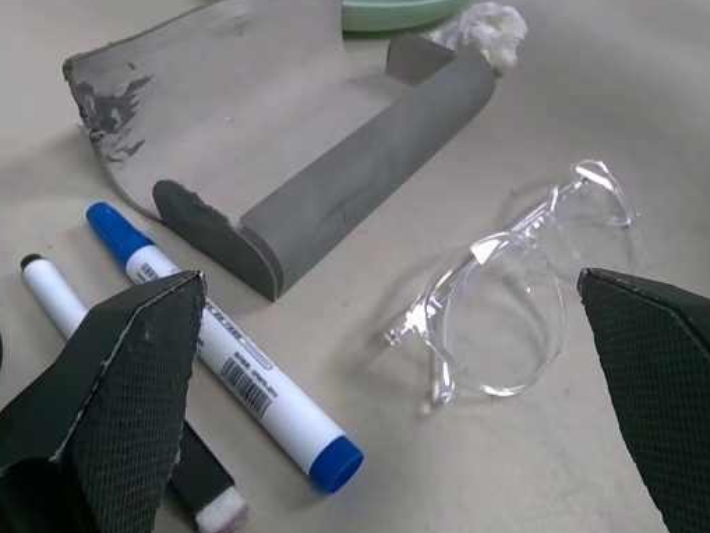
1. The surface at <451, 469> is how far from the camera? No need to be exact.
13 centimetres, roughly.
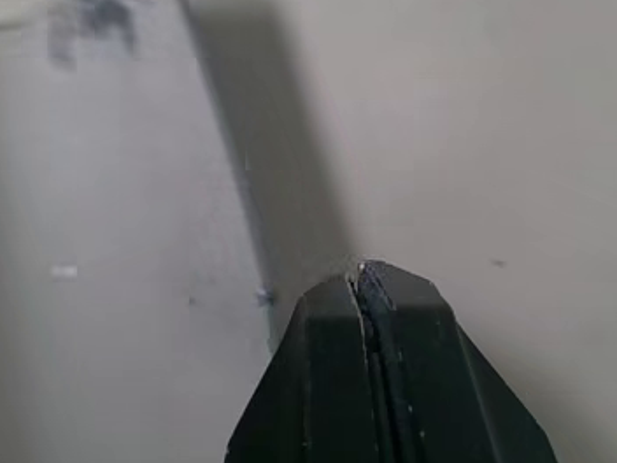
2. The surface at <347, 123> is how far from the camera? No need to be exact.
13 centimetres, roughly.
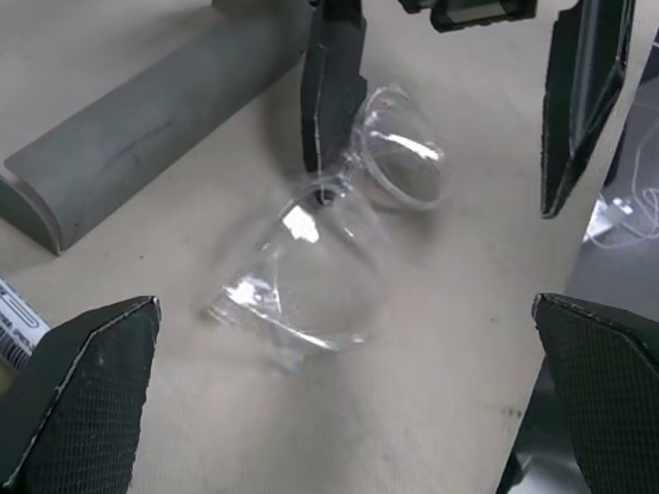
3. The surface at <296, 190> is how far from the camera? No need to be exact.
17 centimetres, roughly.
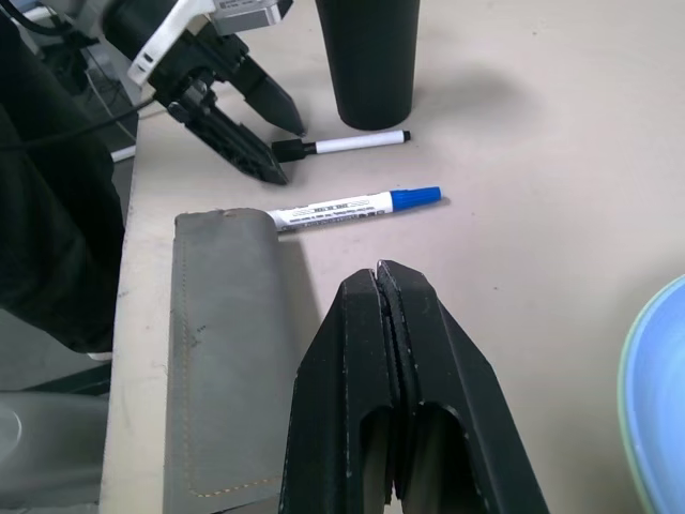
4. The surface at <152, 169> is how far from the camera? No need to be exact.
32 centimetres, roughly.
